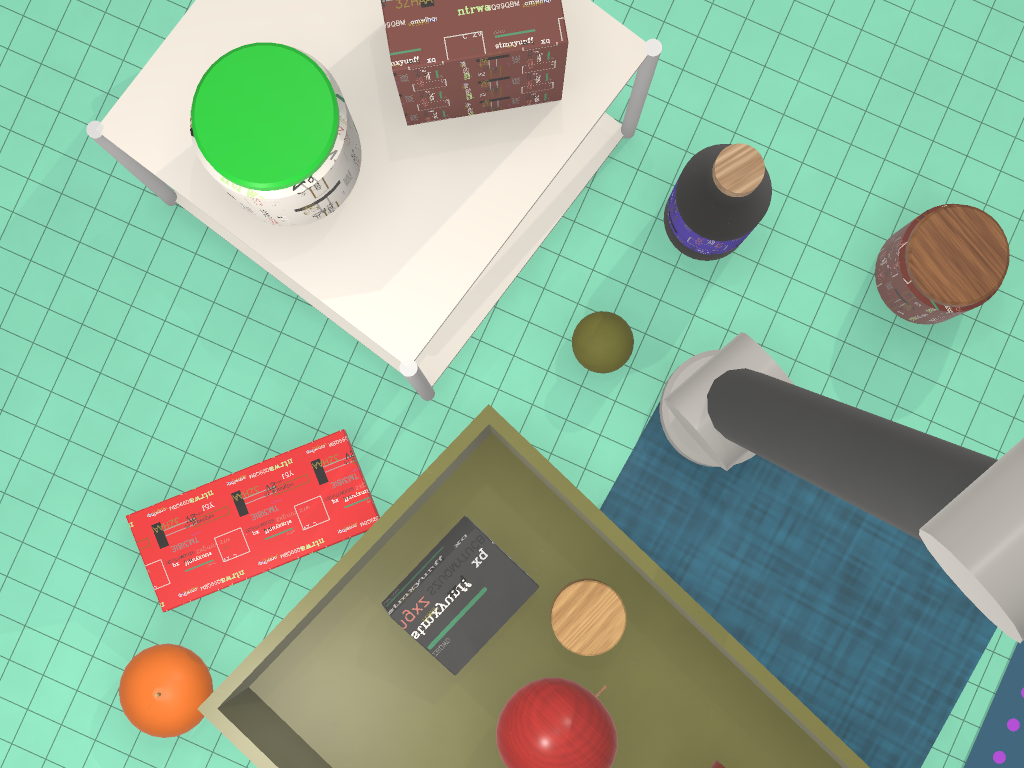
depth at the jar at column 942, row 264: 4.7 feet
the ball at column 602, row 342 depth from viewpoint: 5.0 feet
dist the ball at column 602, row 342 to the jar at column 942, row 264: 0.8 feet
the spot at column 490, row 559 distance to camera: 5.0 feet
camera depth of the box at column 459, row 595: 5.0 feet
depth of the spot at column 305, row 414: 5.1 feet
point-to-point distance the spot at column 305, row 414–the box at column 459, row 595: 0.6 feet
